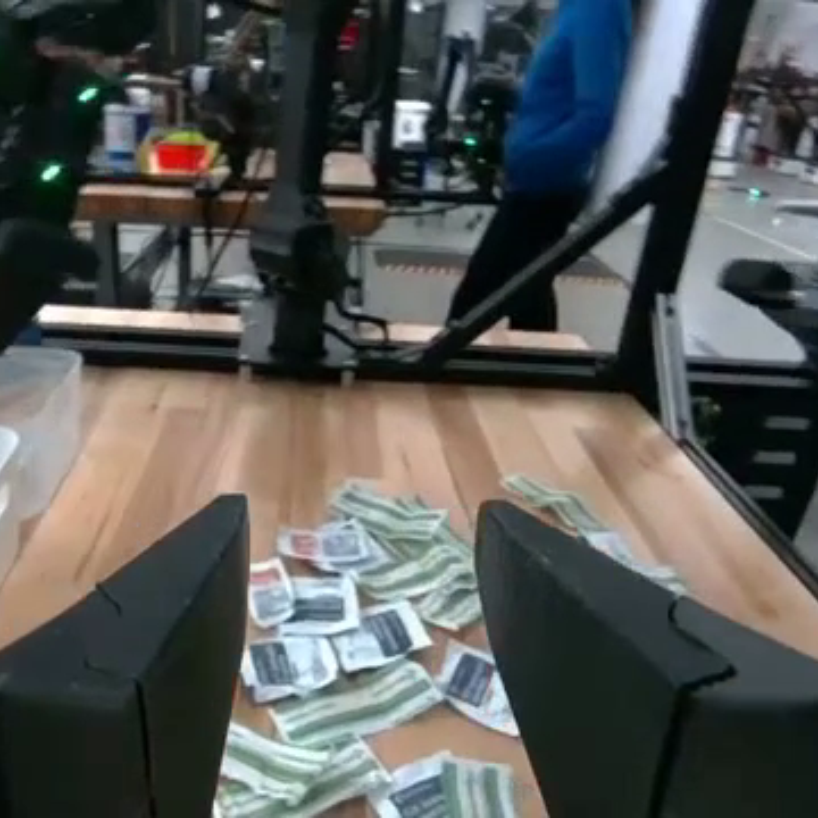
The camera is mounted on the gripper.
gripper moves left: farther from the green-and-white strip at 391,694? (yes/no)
yes
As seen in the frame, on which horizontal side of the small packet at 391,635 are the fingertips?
left
